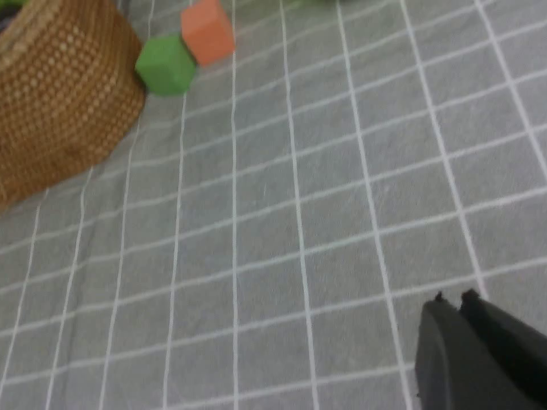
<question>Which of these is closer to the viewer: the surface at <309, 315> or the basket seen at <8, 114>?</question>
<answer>the surface at <309, 315></answer>
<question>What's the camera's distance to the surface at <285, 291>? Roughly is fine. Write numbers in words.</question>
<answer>thirty-two centimetres</answer>
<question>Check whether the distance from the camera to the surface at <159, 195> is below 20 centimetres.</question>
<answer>nope</answer>
